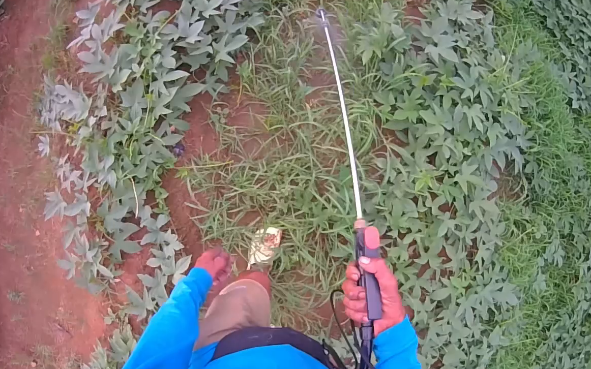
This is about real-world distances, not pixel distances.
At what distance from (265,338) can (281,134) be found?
0.838 metres

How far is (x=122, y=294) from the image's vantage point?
107.8cm

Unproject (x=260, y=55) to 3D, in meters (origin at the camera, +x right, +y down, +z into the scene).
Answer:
(-0.140, -0.569, 1.280)

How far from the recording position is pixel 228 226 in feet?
3.816

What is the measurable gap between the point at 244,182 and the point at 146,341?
83.8 cm

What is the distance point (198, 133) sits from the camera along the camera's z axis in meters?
1.216

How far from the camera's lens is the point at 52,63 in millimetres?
1194

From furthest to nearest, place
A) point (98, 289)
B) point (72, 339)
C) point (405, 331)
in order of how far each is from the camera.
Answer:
point (72, 339)
point (98, 289)
point (405, 331)

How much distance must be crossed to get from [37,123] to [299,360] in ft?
5.368

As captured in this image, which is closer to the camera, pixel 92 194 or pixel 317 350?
pixel 317 350

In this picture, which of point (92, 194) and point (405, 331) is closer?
point (405, 331)

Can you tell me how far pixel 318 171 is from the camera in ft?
3.921

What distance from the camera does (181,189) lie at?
46.67 inches

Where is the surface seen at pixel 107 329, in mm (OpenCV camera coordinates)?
(-830, 614, 1083)

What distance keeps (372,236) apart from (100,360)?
3.807 feet

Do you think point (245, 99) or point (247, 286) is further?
point (245, 99)

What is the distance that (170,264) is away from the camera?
1050 mm

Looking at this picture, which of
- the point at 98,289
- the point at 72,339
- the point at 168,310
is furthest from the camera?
the point at 72,339

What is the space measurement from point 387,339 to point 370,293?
0.080 meters

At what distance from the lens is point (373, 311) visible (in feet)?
1.322

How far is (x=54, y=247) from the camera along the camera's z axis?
1.193m

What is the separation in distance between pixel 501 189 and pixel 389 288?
134.5 cm

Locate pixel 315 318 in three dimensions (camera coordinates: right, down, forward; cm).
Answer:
(8.7, 53.0, 116.4)
